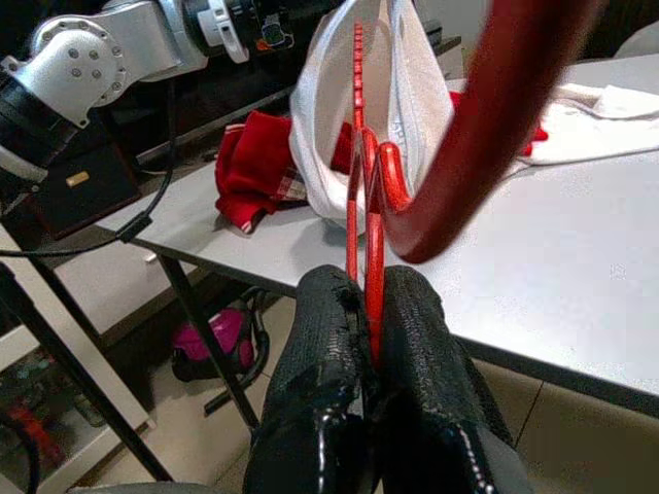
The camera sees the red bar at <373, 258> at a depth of 85 millimetres.
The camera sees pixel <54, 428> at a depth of 1088 millimetres.
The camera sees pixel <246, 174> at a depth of 491 millimetres.
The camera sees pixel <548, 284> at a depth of 273 millimetres.
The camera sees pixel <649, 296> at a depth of 242 millimetres.
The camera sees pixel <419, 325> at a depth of 68 millimetres.
